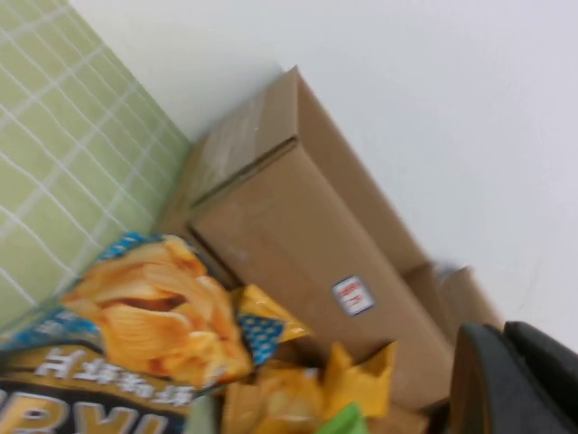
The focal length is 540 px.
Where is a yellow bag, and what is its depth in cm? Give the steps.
Location: (362, 384)
Edge pixels: (323, 381), (389, 381)
Size in pixels = 389 - 323 = 66 px
True size ≈ 5.8 cm
Depth = focal length * true size / size in pixels = 540 * 5.8 / 66 = 47.5 cm
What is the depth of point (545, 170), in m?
0.663
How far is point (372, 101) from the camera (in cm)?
62.0
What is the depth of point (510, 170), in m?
0.662
